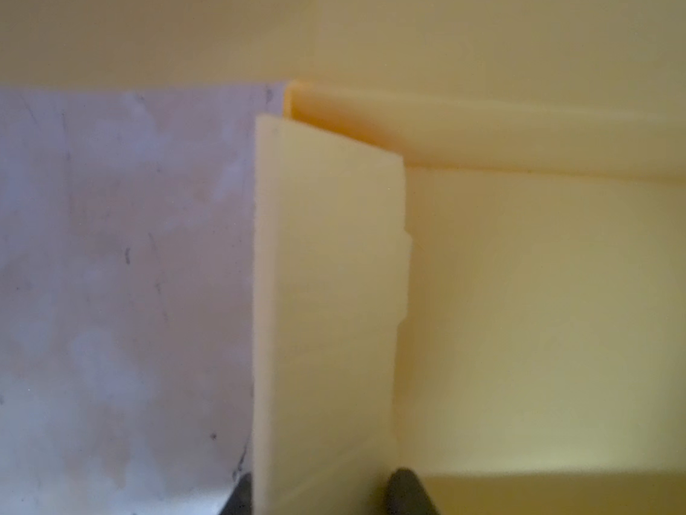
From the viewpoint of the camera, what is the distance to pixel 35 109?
102 millimetres

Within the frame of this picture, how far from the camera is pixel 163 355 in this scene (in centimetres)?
10.8

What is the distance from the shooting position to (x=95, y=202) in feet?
0.343

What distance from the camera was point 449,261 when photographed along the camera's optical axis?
0.109 meters

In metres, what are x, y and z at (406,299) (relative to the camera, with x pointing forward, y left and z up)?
(0.107, -0.016, -0.010)

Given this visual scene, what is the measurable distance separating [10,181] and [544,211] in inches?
5.49

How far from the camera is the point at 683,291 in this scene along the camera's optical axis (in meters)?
0.115

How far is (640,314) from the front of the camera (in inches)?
4.50

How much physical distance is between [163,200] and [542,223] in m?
0.101

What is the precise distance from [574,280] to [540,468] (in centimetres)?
4.9

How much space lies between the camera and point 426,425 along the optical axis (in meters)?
0.111

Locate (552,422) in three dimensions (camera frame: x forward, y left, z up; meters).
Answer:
(0.114, -0.057, -0.043)

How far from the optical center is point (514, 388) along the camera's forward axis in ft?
0.371

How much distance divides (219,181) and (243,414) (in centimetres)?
6.0

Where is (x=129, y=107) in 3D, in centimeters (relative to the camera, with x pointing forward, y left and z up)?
(10.4, 5.5, 3.6)

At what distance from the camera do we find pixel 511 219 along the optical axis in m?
0.111

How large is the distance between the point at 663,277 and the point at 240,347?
4.57 inches

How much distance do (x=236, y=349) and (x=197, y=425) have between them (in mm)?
22
